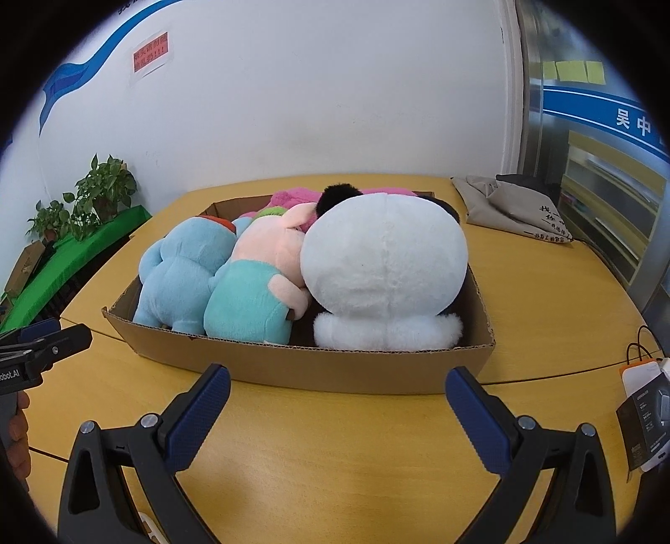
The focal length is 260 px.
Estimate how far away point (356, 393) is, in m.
0.24
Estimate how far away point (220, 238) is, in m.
0.31
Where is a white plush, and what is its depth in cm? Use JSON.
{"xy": [385, 261], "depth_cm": 18.7}
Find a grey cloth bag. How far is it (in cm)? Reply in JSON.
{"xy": [496, 204], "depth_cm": 50.8}
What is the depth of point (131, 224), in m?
0.96
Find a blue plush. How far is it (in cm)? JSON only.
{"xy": [178, 267], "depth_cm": 27.2}
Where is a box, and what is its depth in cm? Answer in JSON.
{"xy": [298, 365], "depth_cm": 21.2}
